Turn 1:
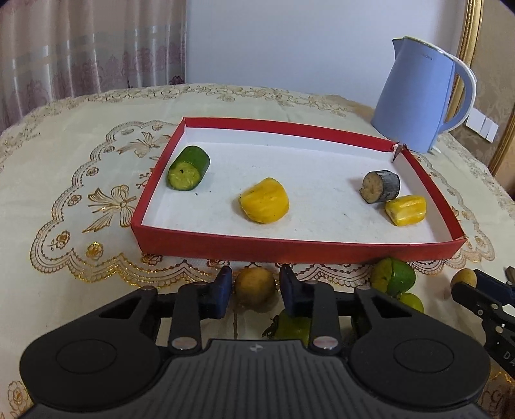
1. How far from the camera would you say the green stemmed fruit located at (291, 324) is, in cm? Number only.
12
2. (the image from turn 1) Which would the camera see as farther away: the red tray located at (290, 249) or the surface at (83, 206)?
surface at (83, 206)
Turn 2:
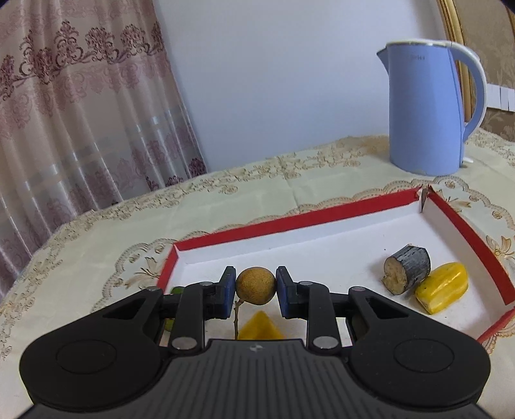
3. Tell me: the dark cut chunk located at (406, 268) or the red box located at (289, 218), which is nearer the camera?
dark cut chunk
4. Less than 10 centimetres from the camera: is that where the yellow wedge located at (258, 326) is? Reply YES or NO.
NO.
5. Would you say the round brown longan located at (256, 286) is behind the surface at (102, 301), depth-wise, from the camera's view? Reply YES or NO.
NO.
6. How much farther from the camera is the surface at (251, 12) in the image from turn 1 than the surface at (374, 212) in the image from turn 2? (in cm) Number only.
56
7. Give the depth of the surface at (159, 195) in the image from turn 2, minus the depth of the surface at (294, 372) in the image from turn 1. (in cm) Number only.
48
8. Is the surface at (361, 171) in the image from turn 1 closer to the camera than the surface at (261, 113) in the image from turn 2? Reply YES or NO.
YES.
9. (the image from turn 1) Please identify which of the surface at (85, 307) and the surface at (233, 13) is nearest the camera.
surface at (85, 307)
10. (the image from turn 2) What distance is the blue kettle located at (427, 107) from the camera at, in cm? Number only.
28
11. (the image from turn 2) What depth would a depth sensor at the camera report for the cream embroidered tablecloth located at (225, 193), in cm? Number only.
44
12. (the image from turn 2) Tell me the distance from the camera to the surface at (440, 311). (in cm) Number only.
14
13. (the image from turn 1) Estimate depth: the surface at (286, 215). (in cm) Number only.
22
